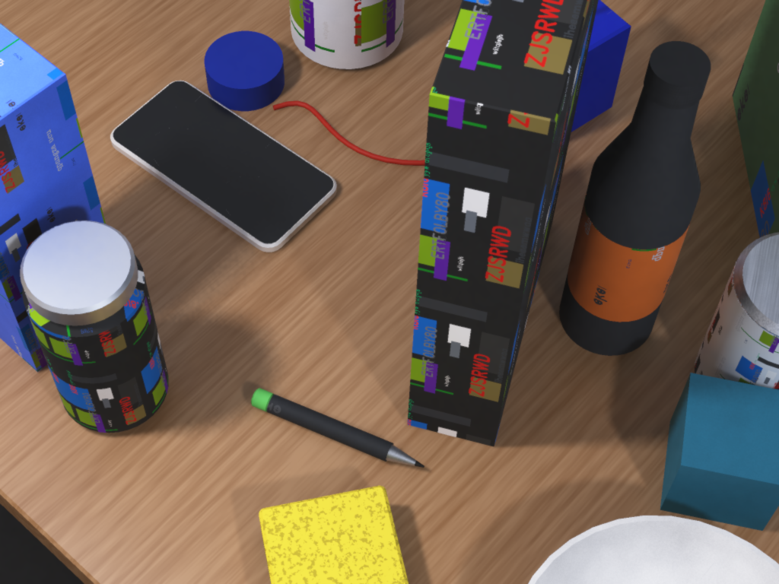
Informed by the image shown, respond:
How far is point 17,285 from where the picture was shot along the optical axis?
2.430ft

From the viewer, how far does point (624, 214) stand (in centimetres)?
71.1

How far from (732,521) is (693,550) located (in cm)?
4.9

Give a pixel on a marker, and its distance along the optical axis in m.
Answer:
[330,427], 0.782 m

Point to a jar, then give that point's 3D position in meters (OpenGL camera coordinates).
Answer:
[95,325], at (-0.153, -0.017, -0.692)

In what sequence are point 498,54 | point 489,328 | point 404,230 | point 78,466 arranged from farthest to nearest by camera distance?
1. point 404,230
2. point 78,466
3. point 489,328
4. point 498,54

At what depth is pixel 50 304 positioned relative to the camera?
0.68 m

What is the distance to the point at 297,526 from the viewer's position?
0.73 meters

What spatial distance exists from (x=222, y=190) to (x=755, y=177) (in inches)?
14.02

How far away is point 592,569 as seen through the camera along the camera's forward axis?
72.3 centimetres

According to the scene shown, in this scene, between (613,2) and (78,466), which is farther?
(613,2)

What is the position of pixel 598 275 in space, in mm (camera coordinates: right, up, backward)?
(120, 9, -764)

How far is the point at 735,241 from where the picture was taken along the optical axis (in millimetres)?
876

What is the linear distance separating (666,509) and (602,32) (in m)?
0.31

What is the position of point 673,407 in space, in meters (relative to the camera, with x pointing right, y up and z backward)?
(0.173, -0.071, -0.807)

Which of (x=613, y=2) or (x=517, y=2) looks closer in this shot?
(x=517, y=2)

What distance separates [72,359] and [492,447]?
0.25 meters

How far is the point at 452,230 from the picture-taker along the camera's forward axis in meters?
0.62

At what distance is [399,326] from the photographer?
0.83 meters
